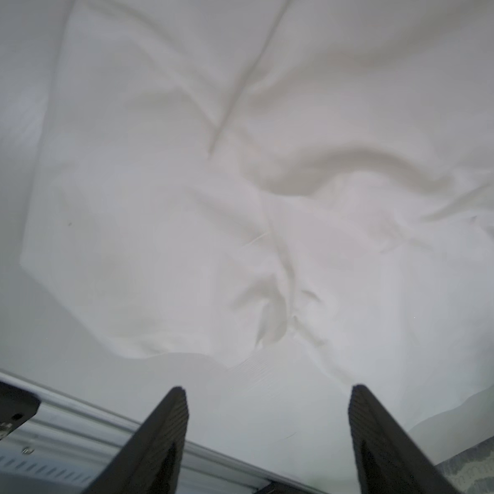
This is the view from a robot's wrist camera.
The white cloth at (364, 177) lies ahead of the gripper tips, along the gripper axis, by 14.0 cm.
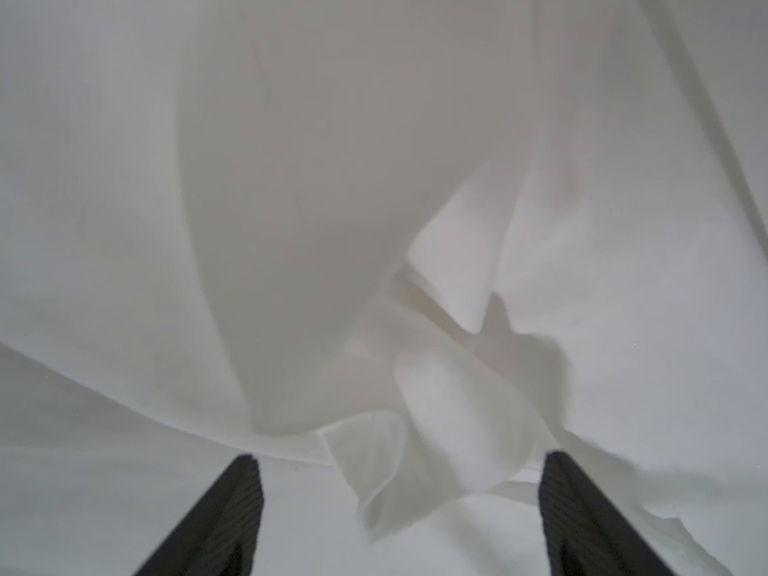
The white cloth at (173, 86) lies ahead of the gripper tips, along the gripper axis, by 3.6 cm.
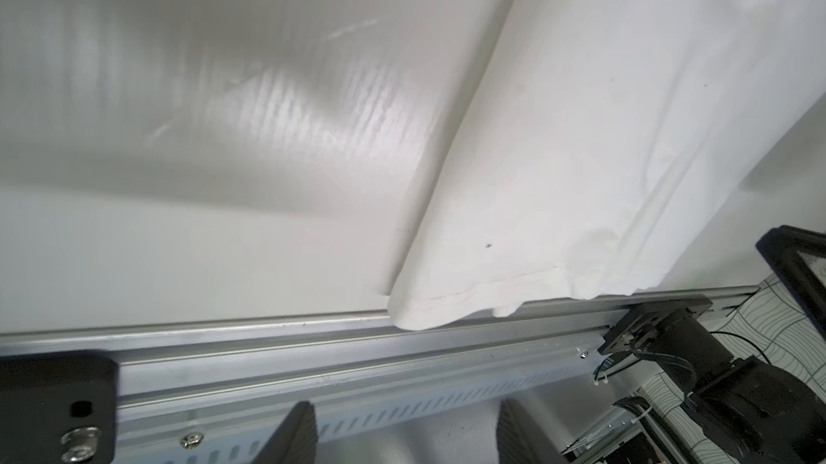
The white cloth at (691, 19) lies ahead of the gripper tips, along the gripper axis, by 9.3 cm.
